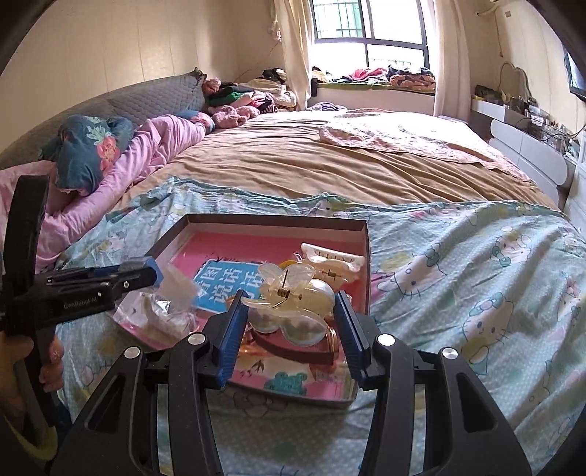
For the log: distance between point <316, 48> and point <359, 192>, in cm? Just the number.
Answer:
323.7
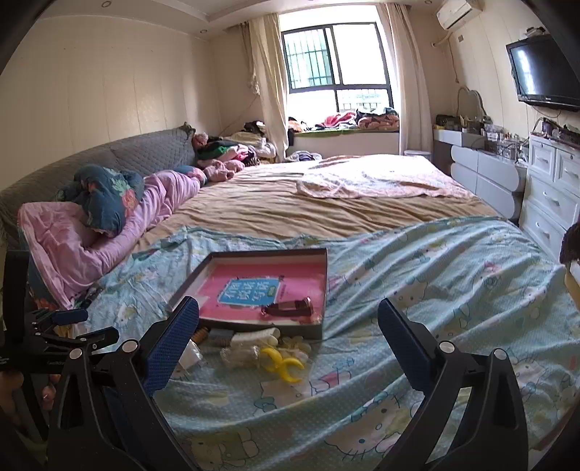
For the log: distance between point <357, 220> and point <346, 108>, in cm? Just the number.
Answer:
311.5
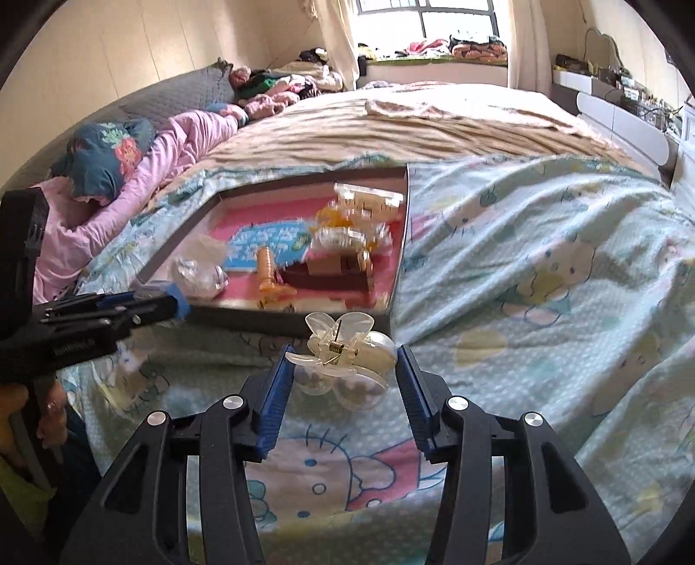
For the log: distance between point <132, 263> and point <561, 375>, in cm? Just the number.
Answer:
59.1
